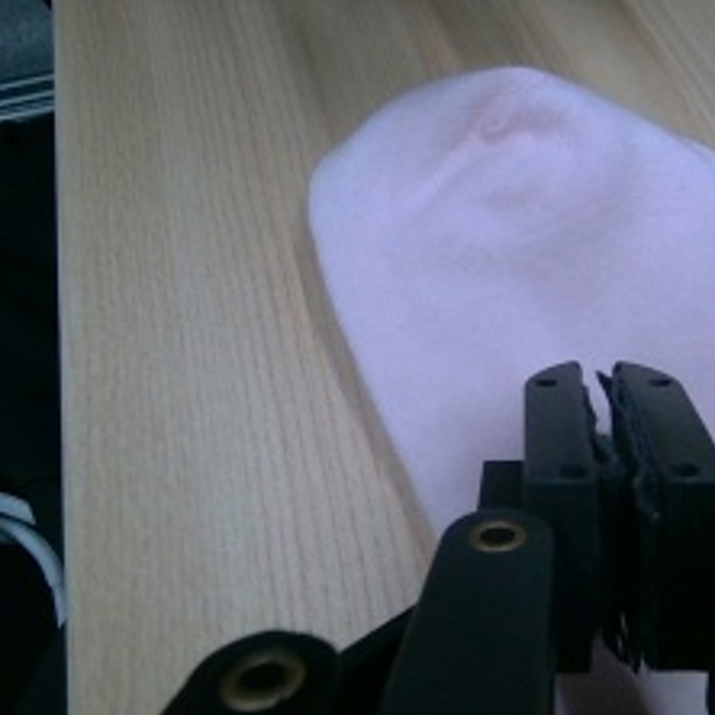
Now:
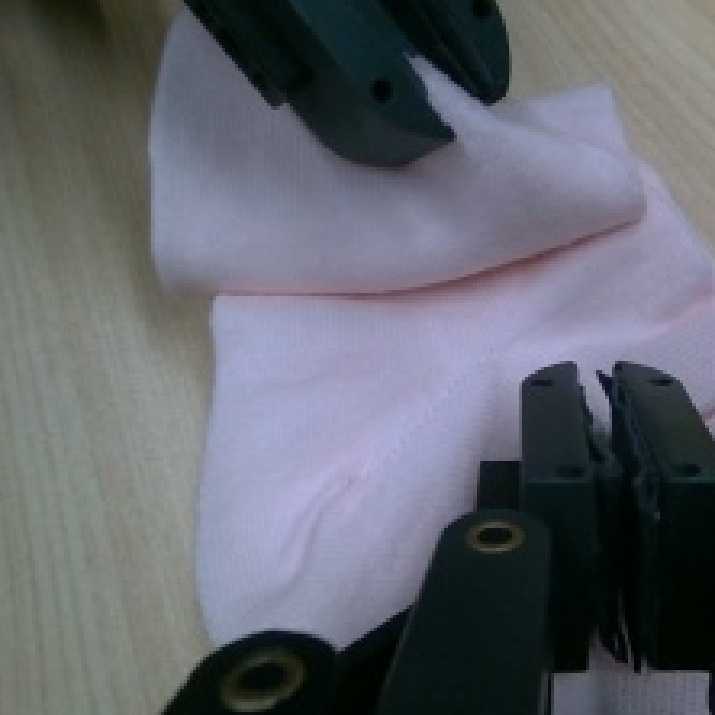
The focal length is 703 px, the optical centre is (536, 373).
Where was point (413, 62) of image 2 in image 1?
moved
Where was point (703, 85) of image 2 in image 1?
out of view
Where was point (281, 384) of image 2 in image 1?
hidden
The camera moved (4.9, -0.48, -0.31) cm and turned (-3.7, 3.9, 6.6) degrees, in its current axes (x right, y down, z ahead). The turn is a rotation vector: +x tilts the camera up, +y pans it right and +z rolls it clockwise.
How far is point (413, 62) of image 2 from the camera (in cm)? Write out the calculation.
In image 1: it moved, so can't triangulate
Estimated depth ~ 10.4 cm
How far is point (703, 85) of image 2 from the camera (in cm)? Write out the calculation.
In image 1: out of view, so can't triangulate
Estimated depth ~ 15.7 cm
